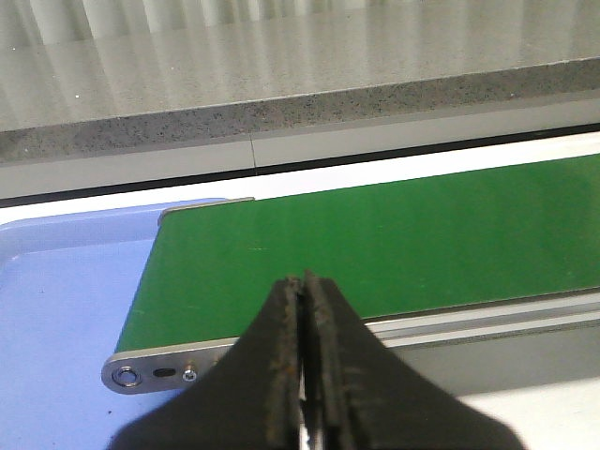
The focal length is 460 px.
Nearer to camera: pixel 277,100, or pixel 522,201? Pixel 522,201
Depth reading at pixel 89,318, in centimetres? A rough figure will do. About 37 cm
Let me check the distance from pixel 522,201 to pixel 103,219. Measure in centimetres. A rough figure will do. About 37 cm
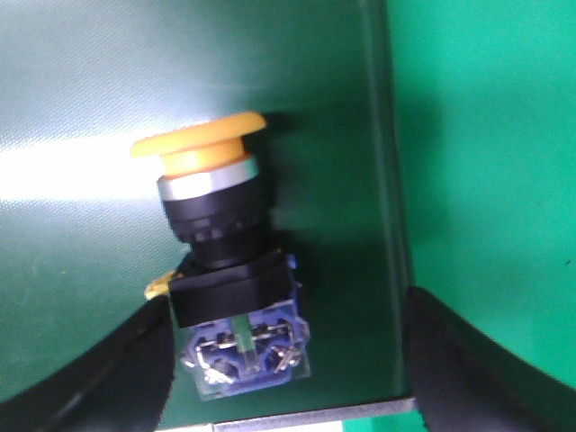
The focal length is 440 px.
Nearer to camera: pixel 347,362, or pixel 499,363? Pixel 499,363
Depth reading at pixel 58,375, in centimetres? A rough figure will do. About 8 cm
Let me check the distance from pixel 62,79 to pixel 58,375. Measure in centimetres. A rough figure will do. About 10 cm
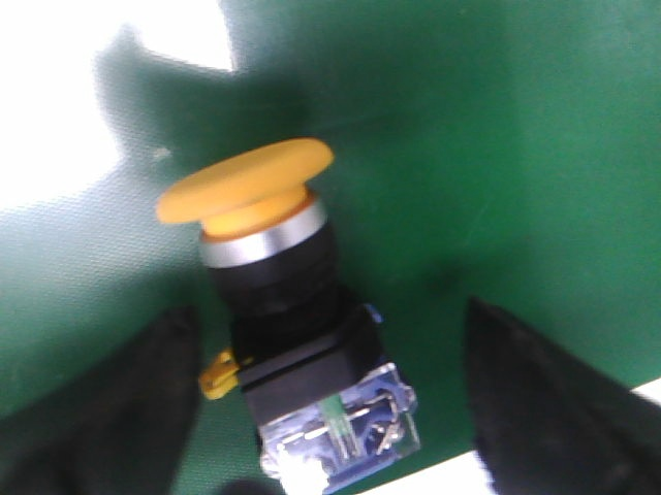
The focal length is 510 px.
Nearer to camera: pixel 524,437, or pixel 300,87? Pixel 524,437
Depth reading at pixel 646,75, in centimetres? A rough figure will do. About 13 cm
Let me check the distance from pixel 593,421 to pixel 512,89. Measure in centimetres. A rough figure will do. About 8 cm
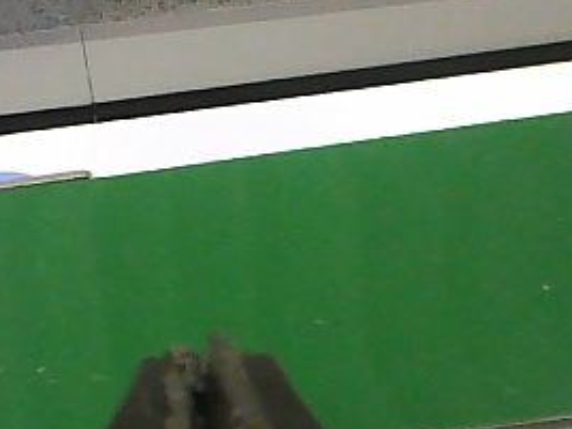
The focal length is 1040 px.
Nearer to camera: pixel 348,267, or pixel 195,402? Pixel 195,402
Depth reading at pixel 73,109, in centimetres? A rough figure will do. About 56 cm
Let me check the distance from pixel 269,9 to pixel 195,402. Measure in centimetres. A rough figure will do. About 45 cm
